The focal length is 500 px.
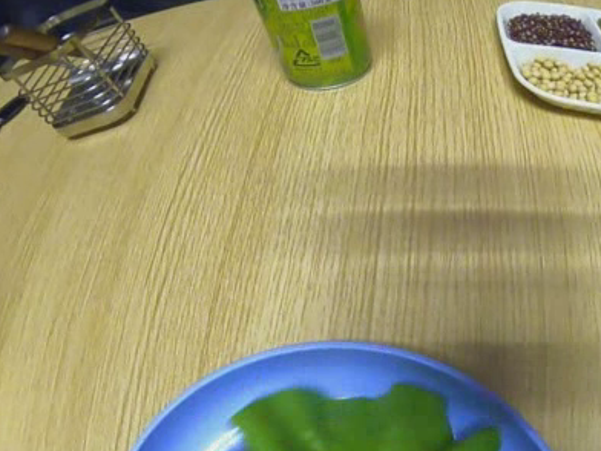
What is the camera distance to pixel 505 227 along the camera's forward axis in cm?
25.1

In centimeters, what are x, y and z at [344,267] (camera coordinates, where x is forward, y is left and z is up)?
(25.9, -2.2, -2.5)

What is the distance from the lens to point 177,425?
203 mm

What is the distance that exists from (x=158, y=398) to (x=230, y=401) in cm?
5.7

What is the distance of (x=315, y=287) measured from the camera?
0.840ft

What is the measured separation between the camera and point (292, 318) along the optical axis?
0.249 metres

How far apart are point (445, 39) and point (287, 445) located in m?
0.351

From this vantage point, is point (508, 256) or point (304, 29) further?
point (304, 29)

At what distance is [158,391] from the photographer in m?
0.244

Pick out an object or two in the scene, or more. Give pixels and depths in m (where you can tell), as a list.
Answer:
- wire basket (78, 66)
- wooden table (434, 247): 0.253 m

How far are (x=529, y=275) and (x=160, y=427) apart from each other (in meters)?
0.194

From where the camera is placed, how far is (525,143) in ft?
0.929

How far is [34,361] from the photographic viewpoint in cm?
28.2

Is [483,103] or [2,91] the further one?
[2,91]

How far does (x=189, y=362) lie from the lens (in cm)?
24.9

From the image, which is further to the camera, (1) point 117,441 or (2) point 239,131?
(2) point 239,131

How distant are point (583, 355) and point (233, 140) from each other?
0.264 metres

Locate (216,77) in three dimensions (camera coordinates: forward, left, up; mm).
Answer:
(404, 70, 146)
